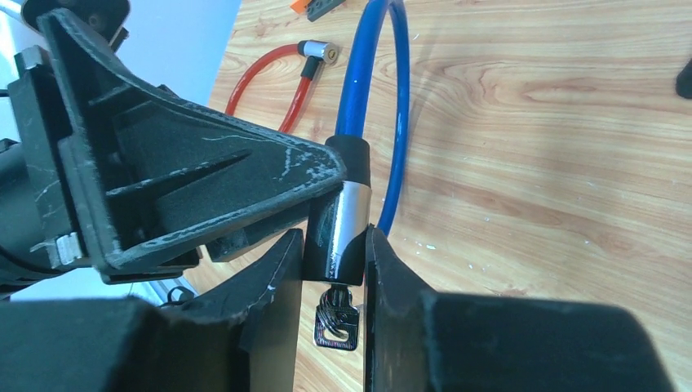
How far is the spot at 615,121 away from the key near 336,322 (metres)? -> 0.241 m.
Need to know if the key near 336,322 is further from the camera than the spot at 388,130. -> No.
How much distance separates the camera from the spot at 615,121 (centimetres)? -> 23.9 cm.
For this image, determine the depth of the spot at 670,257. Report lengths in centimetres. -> 20.8 cm.
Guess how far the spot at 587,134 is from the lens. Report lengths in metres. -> 0.248 m.
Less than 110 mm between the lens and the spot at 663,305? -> No.
